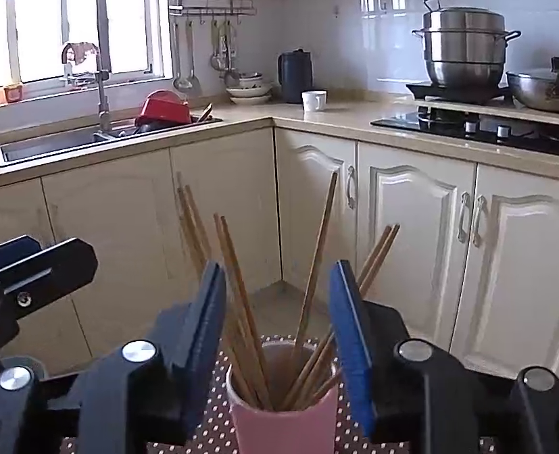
The z-distance from the camera to pixel <266, 357> is 12.1 inches.
The photo places pixel <80, 147> at a depth of 46.5 inches.
Subtracting the depth of pixel <412, 395> from that of pixel <532, 84> gives 34.0 inches.
In the comparison between pixel <237, 44> and pixel <528, 28>, the closer to the camera is pixel <528, 28>.
Measured from the camera, pixel <104, 96> is 56.4 inches away.
